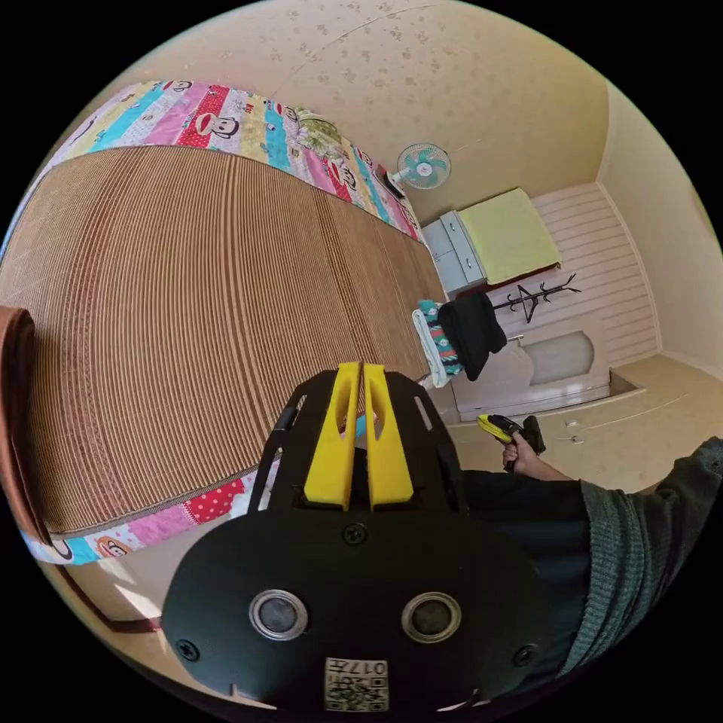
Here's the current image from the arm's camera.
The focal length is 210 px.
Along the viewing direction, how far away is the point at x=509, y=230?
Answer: 65.8 in.
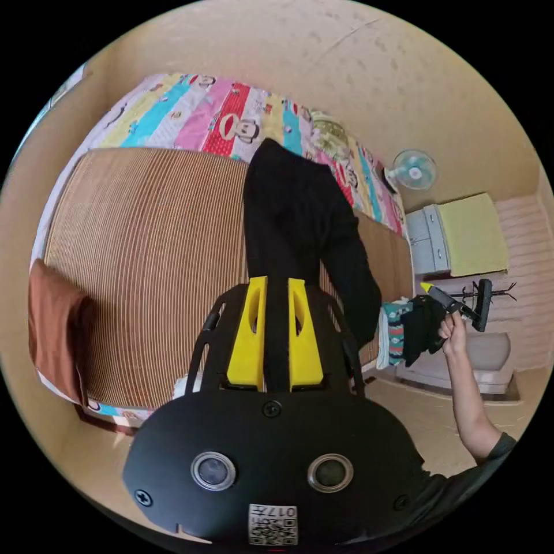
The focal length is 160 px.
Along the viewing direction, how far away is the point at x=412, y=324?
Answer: 25.4 in.
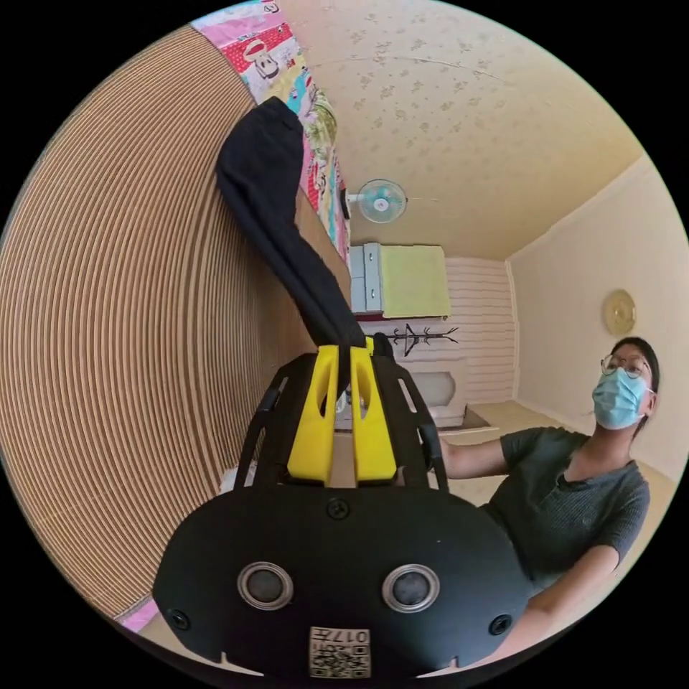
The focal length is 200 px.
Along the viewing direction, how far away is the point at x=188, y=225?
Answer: 7.0 in.
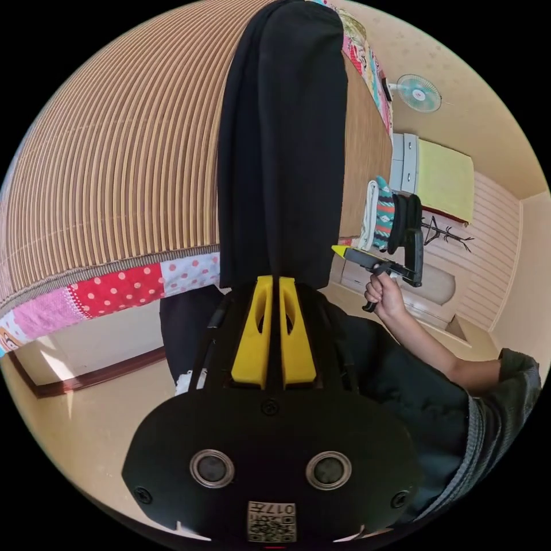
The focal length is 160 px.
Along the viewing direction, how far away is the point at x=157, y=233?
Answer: 5.4 in.
